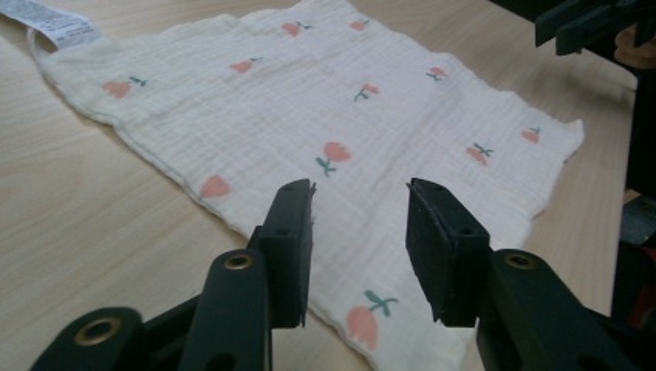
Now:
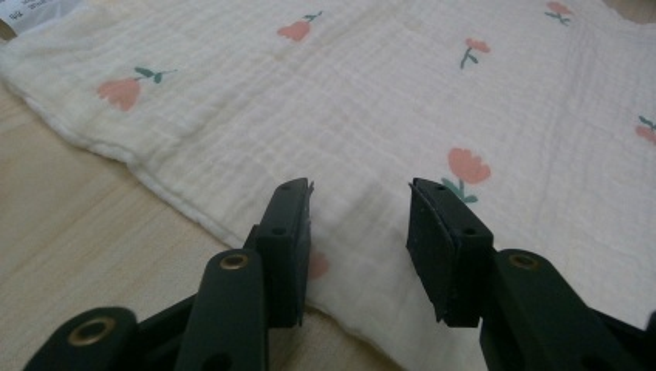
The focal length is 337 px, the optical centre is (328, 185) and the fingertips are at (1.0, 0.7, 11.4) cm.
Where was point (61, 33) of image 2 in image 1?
[86, 52]
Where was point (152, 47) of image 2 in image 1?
[143, 66]
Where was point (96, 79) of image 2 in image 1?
[103, 80]
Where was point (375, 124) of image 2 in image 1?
[282, 124]
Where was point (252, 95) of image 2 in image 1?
[204, 99]
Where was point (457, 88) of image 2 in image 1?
[345, 110]
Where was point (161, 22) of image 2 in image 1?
[152, 53]
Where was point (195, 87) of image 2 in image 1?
[166, 91]
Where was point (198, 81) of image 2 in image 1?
[169, 88]
